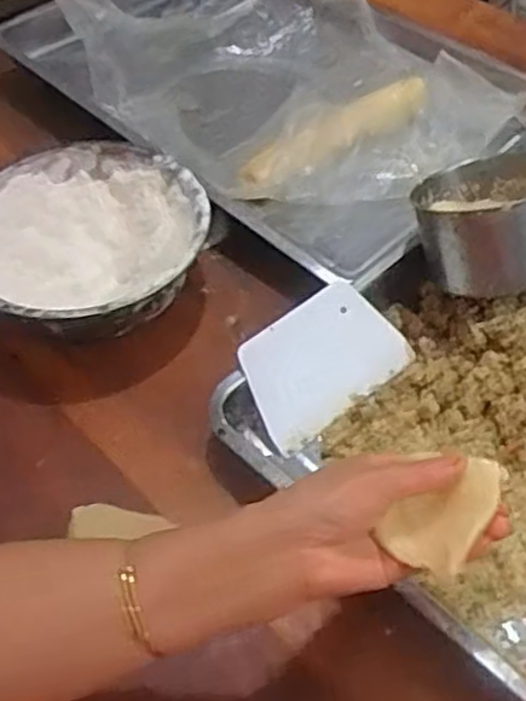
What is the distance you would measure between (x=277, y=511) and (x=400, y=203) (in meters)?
0.488

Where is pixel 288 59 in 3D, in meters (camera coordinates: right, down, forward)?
(0.032, -0.365, 0.990)

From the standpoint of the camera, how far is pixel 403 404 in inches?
25.73

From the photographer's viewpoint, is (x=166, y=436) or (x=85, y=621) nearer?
(x=85, y=621)

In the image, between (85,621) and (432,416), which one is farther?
(432,416)

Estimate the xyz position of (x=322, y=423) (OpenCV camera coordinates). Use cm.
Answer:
(4.9, 6.0, 65.4)

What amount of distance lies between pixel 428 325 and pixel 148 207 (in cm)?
29.3

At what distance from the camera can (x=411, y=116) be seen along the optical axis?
89.6 cm

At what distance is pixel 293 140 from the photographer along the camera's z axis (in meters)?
0.813

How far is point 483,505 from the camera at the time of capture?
0.447m

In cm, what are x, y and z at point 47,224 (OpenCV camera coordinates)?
(-20.3, -12.0, 75.9)

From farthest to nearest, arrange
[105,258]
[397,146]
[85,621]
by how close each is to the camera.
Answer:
[397,146], [105,258], [85,621]

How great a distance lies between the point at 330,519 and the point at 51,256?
44.0 centimetres

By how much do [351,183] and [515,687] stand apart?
530 millimetres

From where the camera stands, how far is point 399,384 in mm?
670

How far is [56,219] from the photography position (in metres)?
0.762

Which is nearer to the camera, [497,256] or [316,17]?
[497,256]

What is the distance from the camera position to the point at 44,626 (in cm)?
43.3

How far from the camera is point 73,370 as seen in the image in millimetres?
692

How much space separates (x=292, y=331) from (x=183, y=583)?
0.931ft

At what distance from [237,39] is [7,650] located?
0.808 m

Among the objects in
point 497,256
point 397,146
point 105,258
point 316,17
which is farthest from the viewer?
point 316,17

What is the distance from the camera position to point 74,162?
0.778m
